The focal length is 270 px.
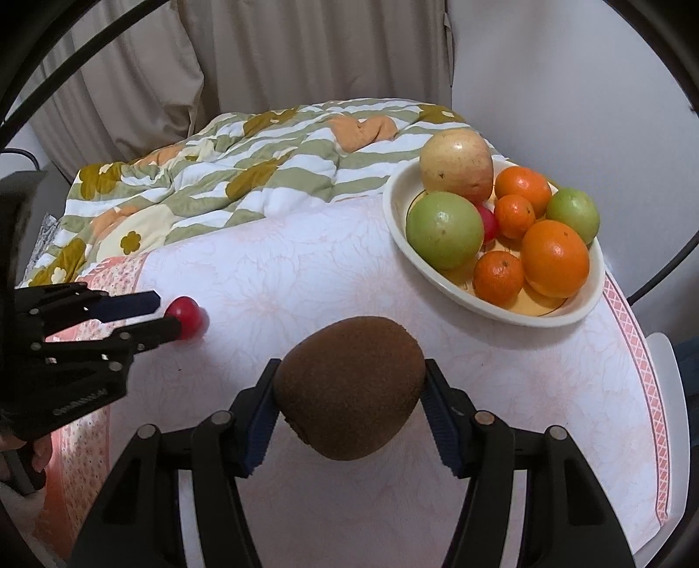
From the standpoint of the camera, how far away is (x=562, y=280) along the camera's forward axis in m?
0.138

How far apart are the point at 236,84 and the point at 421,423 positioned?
4.520 feet

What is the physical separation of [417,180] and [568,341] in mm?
191

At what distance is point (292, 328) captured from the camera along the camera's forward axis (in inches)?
7.06

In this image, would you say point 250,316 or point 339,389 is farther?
point 250,316

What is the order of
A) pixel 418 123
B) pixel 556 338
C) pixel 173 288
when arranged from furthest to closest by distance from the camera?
pixel 418 123
pixel 173 288
pixel 556 338

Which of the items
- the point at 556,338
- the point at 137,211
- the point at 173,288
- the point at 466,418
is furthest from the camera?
the point at 137,211

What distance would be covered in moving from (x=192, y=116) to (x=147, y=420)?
126.1 cm

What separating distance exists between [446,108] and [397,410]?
1149mm

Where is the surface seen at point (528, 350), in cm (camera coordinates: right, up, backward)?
(12.4, -3.6, -15.5)

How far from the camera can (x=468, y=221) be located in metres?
0.151

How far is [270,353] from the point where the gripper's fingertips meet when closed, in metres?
0.068

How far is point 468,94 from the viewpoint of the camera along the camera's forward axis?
0.816 m

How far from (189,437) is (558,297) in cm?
21.9

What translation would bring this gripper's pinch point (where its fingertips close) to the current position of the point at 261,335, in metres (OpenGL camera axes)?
(-0.063, 0.011, -0.048)

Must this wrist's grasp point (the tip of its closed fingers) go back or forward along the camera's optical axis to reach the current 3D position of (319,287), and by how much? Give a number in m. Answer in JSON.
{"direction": "forward", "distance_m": 0.067}

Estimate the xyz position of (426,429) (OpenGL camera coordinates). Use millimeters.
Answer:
(44, -75, -137)

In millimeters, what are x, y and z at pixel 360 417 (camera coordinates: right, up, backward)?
(3, -40, -84)

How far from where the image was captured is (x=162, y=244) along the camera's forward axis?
0.527 meters

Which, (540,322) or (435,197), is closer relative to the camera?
(540,322)

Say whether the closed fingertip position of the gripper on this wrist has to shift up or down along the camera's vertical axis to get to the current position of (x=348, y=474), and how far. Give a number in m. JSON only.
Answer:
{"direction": "down", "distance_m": 0.061}

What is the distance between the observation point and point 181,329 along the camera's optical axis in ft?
0.526

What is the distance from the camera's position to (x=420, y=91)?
3.374 ft

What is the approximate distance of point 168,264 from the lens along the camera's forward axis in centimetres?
22.7

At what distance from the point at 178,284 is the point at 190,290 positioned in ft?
0.068

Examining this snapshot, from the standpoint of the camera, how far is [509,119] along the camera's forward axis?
664mm

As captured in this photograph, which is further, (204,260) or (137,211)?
(137,211)
